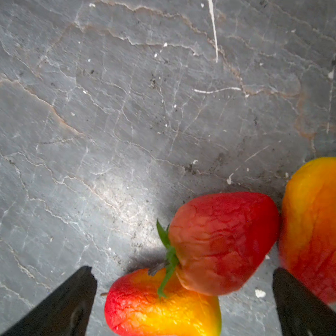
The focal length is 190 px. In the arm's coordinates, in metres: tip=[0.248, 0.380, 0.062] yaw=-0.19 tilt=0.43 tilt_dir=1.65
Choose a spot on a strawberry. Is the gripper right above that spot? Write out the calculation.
Strawberry: pixel (223, 244)
Where the gripper would land: (186, 261)
Error right in the picture: about 0.020 m
Error up in the picture: about 0.010 m
Picture right, in the arm's axes = (cos(yaw), sin(yaw)) = (cos(-0.19), sin(-0.19)) = (0.982, -0.189)
Picture up, in the arm's axes = (-sin(yaw), cos(yaw)) = (0.189, 0.982)
Move = error right * picture right + error up * picture up = 0.020 * (0.982, -0.189) + 0.010 * (0.189, 0.982) = (0.022, 0.006) m
Goal = tip + move = (0.248, 0.380) + (0.022, 0.006) = (0.270, 0.386) m
Length of the move = sqrt(0.022^2 + 0.006^2) = 0.023 m
Lined up (within 0.02 m)? 0.023 >= 0.02, so no
